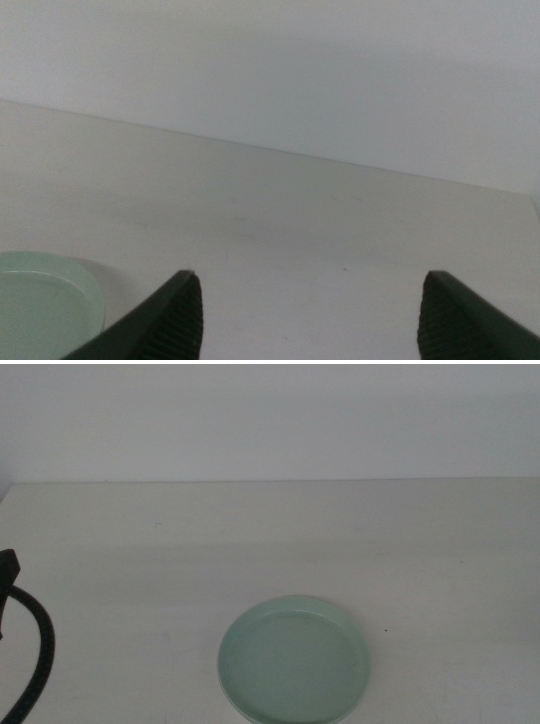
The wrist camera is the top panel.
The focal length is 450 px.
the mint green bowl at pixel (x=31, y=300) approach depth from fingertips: 9.6 in.
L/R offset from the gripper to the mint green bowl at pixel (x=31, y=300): 9.4 in left.
